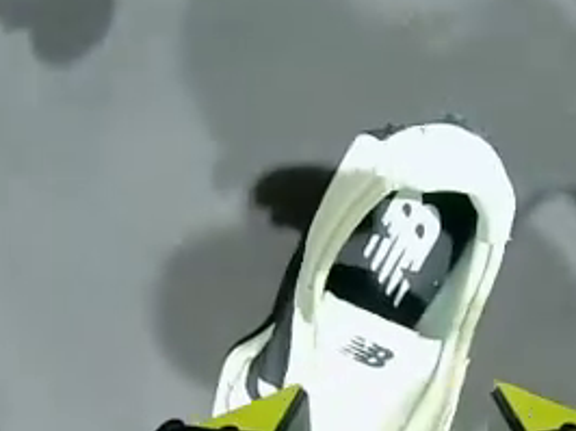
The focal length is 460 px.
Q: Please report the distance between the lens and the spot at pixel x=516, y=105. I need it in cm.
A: about 25.6 cm
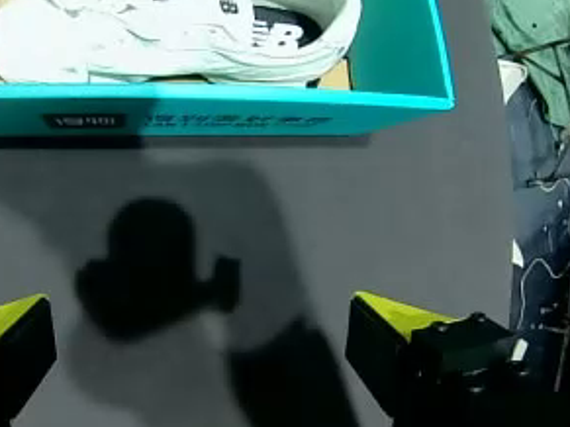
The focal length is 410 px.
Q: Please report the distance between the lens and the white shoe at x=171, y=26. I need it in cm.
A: about 24.1 cm
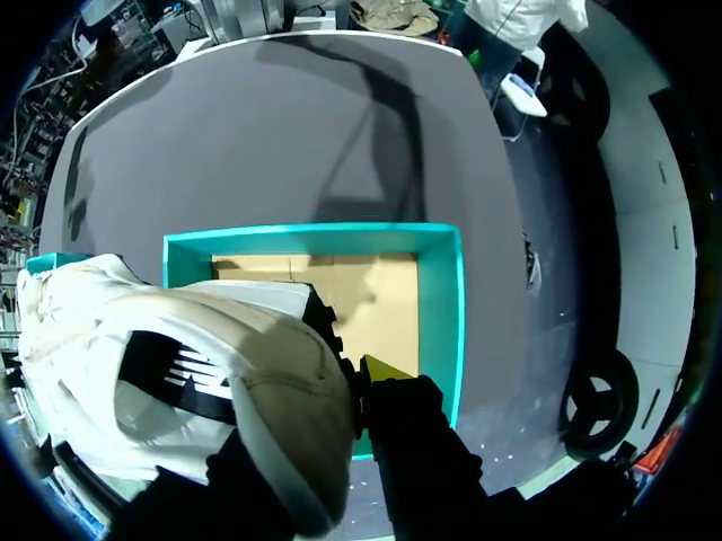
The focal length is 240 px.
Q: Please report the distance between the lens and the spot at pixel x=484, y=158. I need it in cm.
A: about 44.2 cm
